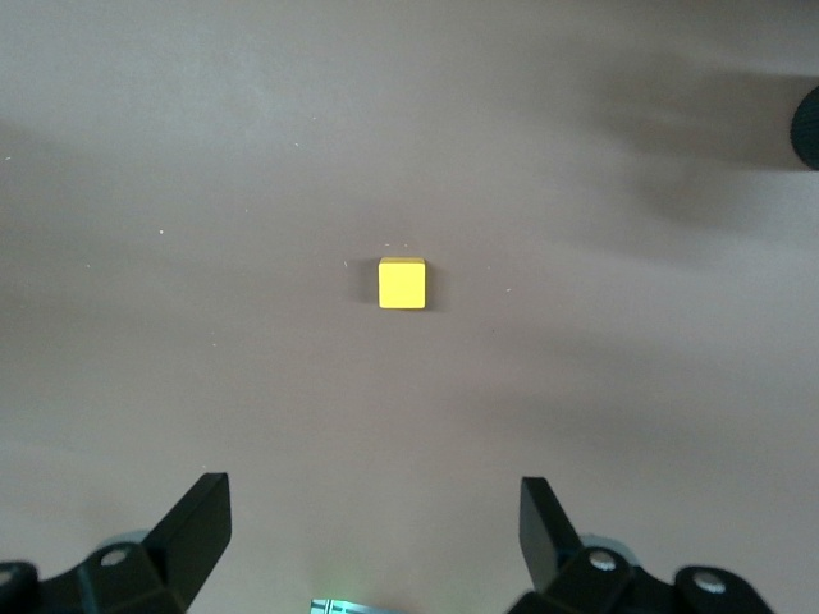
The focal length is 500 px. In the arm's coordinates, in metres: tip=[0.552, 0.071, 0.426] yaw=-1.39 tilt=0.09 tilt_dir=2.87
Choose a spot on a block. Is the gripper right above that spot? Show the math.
Block: pixel (402, 275)
Where the gripper would land: (413, 294)
Gap right in the image ≈ -0.012 m
Gap up in the image ≈ 0.020 m
Image right, in the arm's axes = (cos(yaw), sin(yaw)) = (cos(-1.39), sin(-1.39)) = (0.180, -0.984)
Image up, in the arm's axes = (-sin(yaw), cos(yaw)) = (0.984, 0.180)
Move = gap right × image right + gap up × image up = -0.012 × (0.180, -0.984) + 0.020 × (0.984, 0.180) = (0.018, 0.015) m
Target = tip + move = (0.552, 0.071) + (0.018, 0.015) = (0.570, 0.086) m
Length of the move = √(0.018² + 0.015²) = 0.023 m
Lined up (within 0.02 m)? 0.023 ≥ 0.02, so no
